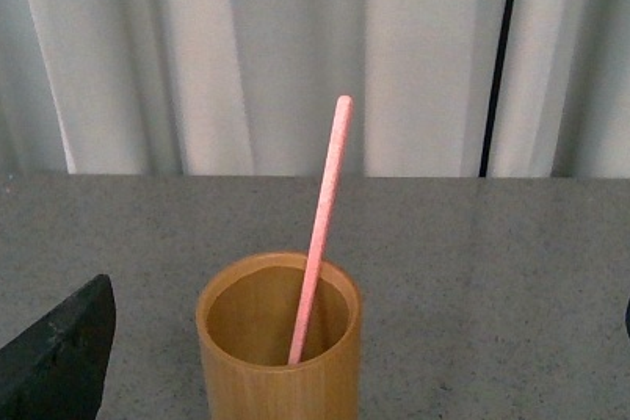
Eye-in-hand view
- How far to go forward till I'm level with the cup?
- About 4.4 inches along the axis.
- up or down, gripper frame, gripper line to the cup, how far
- Looks like 7.1 inches down.
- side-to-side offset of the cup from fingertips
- My estimate is 0.8 inches left.
